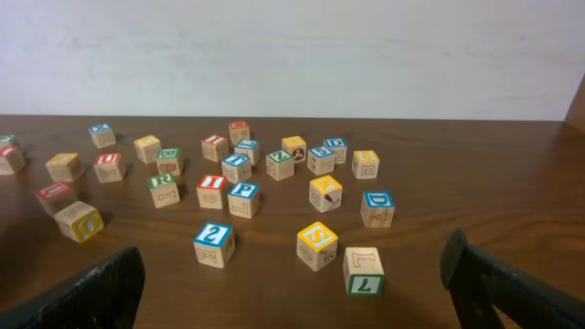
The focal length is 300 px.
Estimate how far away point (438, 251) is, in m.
0.30
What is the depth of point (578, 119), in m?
0.57
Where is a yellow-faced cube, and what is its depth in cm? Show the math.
Location: (315, 238)
Edges: (301, 230), (331, 260)
Size in the image = √((331 - 301)² + (260 - 230)²) = 42 px
True size ≈ 4.0 cm
Distance = focal length · true size / size in the image = 300 · 4.0 / 42 = 28.6 cm
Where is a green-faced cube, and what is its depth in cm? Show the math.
Location: (362, 264)
Edges: (363, 248), (363, 294)
Size in the image = 294 - 248 = 46 px
True size ≈ 4.0 cm
Distance = focal length · true size / size in the image = 300 · 4.0 / 46 = 26.1 cm
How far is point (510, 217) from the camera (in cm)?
34.8
